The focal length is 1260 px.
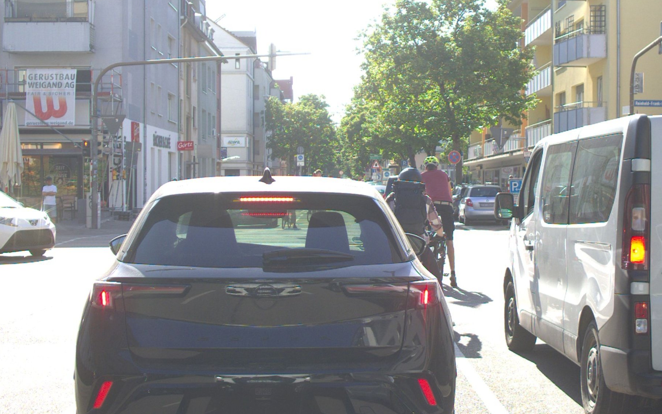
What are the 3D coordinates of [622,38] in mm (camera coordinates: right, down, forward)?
(11058, -6361, 47615)

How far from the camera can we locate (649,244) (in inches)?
280

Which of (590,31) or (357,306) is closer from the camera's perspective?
(357,306)

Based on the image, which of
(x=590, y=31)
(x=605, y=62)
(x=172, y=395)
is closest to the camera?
(x=172, y=395)

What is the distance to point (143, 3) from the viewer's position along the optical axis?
1955 inches

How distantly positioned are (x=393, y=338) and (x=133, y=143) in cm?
4305

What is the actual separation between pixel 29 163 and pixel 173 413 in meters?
39.5

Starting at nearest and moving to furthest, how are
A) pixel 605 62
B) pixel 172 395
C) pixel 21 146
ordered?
pixel 172 395
pixel 21 146
pixel 605 62

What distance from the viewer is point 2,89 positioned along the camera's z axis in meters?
48.0

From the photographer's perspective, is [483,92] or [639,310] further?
[483,92]

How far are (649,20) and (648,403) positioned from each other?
4259cm

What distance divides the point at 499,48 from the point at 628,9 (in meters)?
7.54

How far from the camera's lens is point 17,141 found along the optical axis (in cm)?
4338

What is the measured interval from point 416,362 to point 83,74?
41279 mm

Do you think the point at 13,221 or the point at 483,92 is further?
the point at 483,92

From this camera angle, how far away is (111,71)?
157 feet

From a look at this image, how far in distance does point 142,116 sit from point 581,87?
64.6 ft

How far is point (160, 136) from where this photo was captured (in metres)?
54.2

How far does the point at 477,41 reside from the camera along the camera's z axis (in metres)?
55.7

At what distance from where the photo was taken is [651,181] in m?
7.18

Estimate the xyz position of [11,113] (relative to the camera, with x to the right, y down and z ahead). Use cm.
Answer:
(-1218, -352, 4790)

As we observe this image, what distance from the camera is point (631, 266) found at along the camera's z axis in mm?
7160

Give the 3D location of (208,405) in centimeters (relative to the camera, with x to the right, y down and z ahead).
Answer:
(-52, 83, 531)
